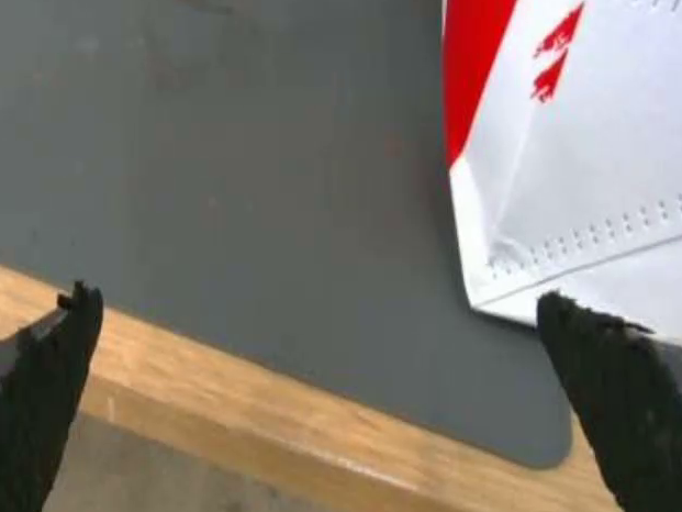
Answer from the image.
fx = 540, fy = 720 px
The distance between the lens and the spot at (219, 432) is 18.8 cm.
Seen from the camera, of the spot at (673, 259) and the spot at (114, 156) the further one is the spot at (114, 156).
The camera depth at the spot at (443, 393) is 20.8 cm.
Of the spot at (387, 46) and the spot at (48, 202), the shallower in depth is the spot at (48, 202).
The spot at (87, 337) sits 10.9 cm from the camera.
